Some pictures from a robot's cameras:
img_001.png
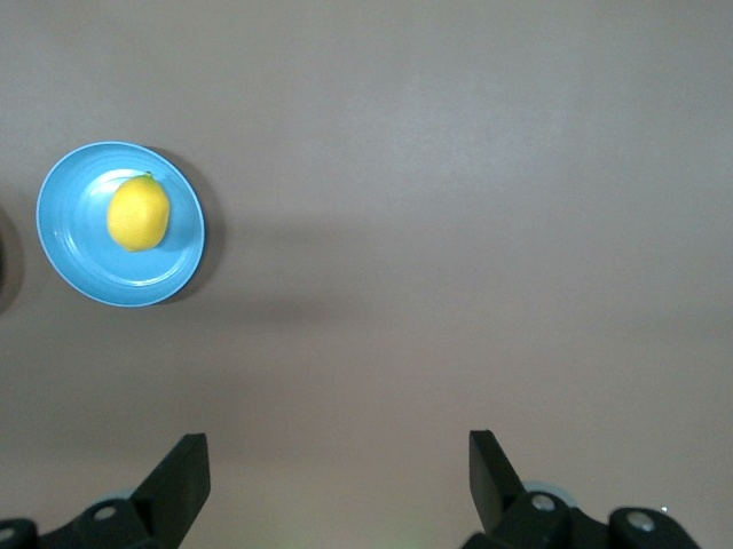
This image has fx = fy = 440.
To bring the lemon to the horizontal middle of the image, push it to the right.
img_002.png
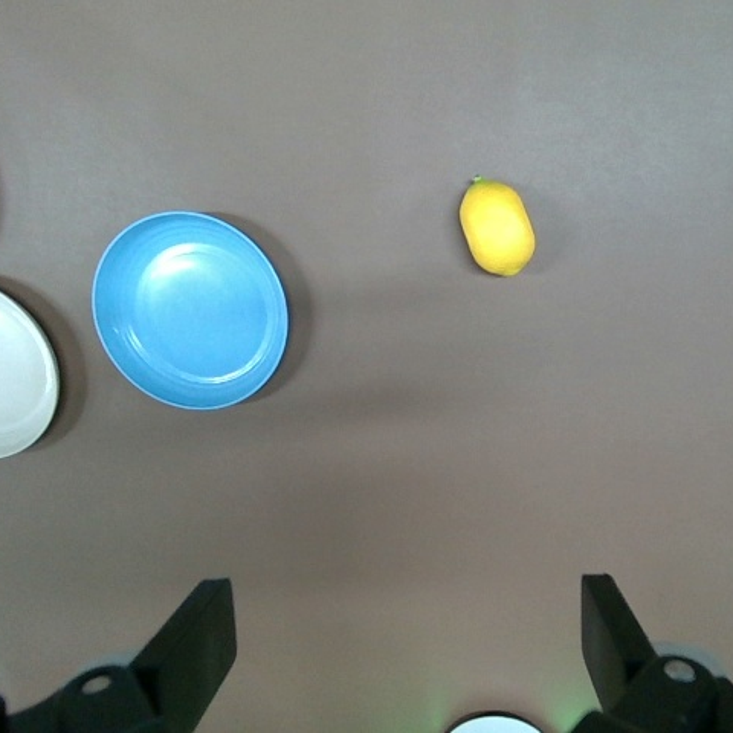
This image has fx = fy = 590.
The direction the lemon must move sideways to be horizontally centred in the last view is left.
